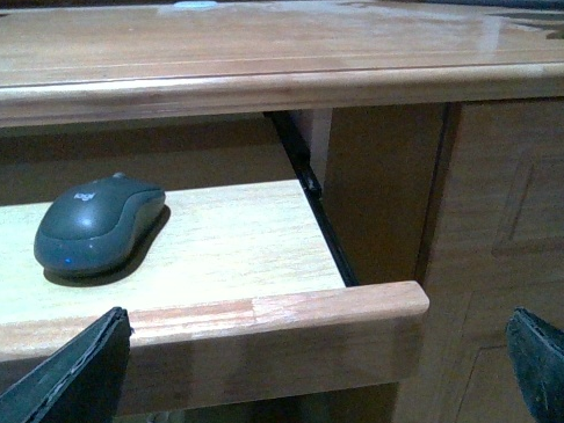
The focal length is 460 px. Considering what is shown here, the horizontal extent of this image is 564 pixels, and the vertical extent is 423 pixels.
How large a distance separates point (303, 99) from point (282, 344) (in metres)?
0.19

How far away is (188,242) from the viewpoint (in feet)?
0.89

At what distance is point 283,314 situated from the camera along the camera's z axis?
190 mm

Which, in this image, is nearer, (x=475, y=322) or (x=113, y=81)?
(x=113, y=81)

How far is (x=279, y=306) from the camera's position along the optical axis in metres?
0.19

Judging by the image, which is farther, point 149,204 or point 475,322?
point 475,322

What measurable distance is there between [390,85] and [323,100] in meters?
0.05

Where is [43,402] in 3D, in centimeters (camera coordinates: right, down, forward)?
(-3.7, 3.0, 7.0)

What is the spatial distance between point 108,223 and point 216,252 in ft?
0.20

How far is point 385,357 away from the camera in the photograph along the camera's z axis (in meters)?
0.20

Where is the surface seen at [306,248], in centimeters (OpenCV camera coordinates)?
(1.4, 2.2, 26.7)

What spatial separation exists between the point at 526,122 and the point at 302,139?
7.13 inches

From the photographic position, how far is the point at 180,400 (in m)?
0.19

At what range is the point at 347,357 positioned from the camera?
19.9 centimetres

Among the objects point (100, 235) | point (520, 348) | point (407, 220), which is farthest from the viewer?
point (407, 220)

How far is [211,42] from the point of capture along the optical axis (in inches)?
16.91

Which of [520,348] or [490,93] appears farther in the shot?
[490,93]

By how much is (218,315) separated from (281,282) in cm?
5.8

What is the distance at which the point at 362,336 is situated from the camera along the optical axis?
195 millimetres

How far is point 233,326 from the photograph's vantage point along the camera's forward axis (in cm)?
18.4

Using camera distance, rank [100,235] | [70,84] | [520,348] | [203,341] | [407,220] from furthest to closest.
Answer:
[407,220]
[70,84]
[100,235]
[203,341]
[520,348]

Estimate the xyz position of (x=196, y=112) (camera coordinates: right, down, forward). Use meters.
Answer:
(-0.059, -0.068, 0.322)

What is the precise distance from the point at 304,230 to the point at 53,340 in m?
0.15
